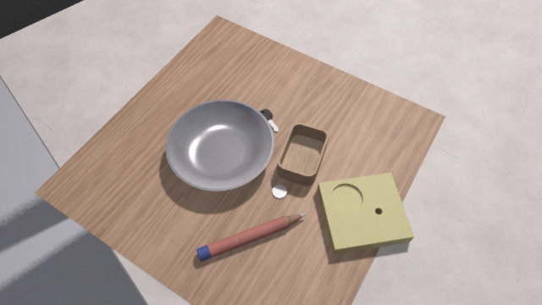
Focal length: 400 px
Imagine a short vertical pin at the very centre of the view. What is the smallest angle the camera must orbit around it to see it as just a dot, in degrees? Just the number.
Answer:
31
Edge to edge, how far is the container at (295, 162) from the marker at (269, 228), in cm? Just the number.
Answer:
4.1
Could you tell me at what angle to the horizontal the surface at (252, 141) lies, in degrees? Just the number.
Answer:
27
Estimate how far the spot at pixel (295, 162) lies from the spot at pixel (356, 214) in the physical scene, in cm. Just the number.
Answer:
10.7
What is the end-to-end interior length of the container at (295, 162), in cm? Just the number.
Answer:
6.9
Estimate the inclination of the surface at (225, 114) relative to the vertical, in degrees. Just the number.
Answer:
49
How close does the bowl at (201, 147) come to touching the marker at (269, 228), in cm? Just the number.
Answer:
5.1
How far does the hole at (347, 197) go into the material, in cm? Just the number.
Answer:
0.4
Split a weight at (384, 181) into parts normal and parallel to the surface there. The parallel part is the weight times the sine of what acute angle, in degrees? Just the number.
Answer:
0
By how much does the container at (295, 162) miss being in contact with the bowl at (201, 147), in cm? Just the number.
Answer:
0.9
